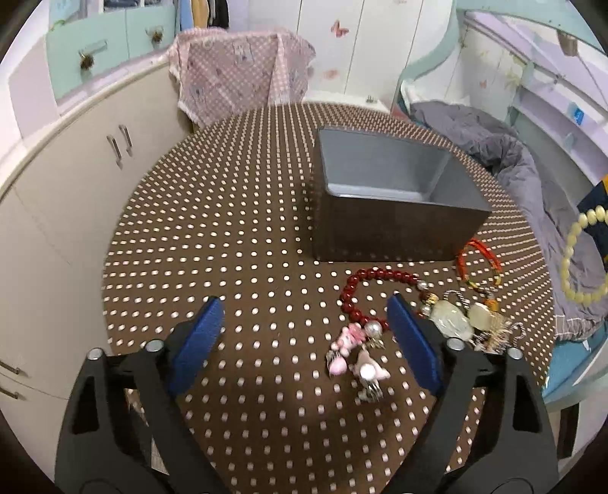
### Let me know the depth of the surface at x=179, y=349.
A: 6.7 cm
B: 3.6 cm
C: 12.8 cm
A

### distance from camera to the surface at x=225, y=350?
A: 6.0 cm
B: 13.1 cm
B

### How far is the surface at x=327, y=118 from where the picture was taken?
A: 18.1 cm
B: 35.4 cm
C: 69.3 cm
B

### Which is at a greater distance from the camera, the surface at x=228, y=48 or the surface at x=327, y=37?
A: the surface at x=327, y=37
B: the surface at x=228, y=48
A

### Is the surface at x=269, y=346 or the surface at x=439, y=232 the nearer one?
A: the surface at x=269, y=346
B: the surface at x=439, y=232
A

